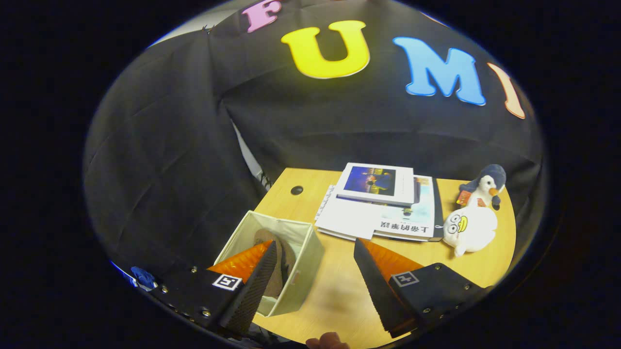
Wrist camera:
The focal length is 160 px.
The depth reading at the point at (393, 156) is 62 cm.
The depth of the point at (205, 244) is 73 cm.
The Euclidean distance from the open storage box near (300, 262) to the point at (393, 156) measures 58 cm.
